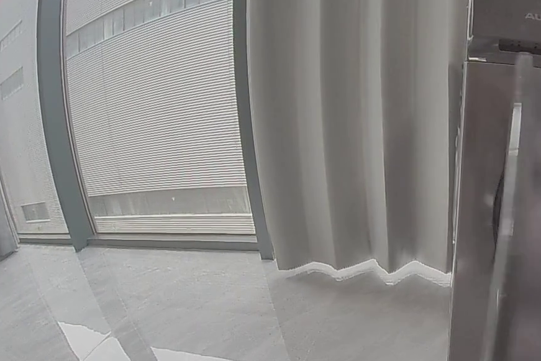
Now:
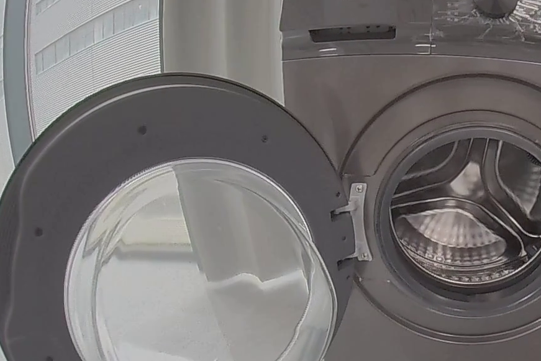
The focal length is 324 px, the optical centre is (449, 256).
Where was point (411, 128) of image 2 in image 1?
out of view
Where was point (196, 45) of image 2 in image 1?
[284, 33]
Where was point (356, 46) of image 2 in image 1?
[537, 60]
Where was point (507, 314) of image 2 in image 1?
out of view
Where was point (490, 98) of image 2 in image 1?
out of view
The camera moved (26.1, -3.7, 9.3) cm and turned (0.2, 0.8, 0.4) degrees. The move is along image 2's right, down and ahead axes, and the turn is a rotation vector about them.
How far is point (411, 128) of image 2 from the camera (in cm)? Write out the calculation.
In image 1: out of view, so can't triangulate
Depth ≈ 44.5 cm
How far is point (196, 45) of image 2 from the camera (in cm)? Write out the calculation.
In image 1: (284, 33)
Lens distortion: too large to triangulate
Depth ≈ 76.2 cm
